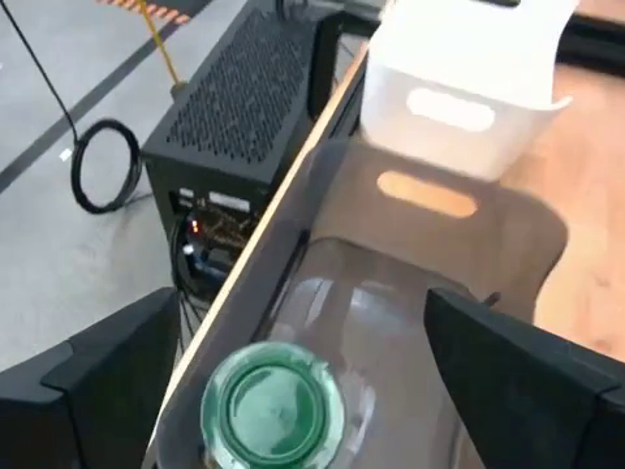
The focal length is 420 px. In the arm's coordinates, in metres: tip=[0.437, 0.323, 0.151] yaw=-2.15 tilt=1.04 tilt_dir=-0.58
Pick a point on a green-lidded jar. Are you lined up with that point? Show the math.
Green-lidded jar: pixel (274, 404)
Where the gripper would land, going straight down: (296, 361)
Error right in the image ≈ -0.007 m
Error up in the image ≈ -0.013 m
Image right, in the arm's axes = (cos(yaw), sin(yaw)) = (cos(-2.15), sin(-2.15)) = (-0.547, -0.837)
Image up, in the arm's axes = (-sin(yaw), cos(yaw)) = (0.837, -0.547)
Move = error right × image right + error up × image up = -0.007 × (-0.547, -0.837) + (-0.013) × (0.837, -0.547) = (-0.007, 0.013) m
Goal = tip + move = (0.437, 0.323) + (-0.007, 0.013) = (0.430, 0.336) m
Length of the move = √((-0.007)² + 0.013²) = 0.015 m
Lined up (within 0.02 m)? 0.015 < 0.02, so yes
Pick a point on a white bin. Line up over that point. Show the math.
White bin: pixel (458, 106)
Where the gripper would land, going straight down: (296, 361)
Error right in the image ≈ 0.122 m
Error up in the image ≈ 0.195 m
Image right, in the arm's axes = (cos(yaw), sin(yaw)) = (cos(-2.15), sin(-2.15)) = (-0.547, -0.837)
Image up, in the arm's axes = (-sin(yaw), cos(yaw)) = (0.837, -0.547)
Move = error right × image right + error up × image up = 0.122 × (-0.547, -0.837) + 0.195 × (0.837, -0.547) = (0.096, -0.209) m
Goal = tip + move = (0.437, 0.323) + (0.096, -0.209) = (0.533, 0.114) m
Length of the move = √(0.096² + (-0.209)²) = 0.230 m
Already lined up (within 0.02 m)? 0.230 ≥ 0.02, so no
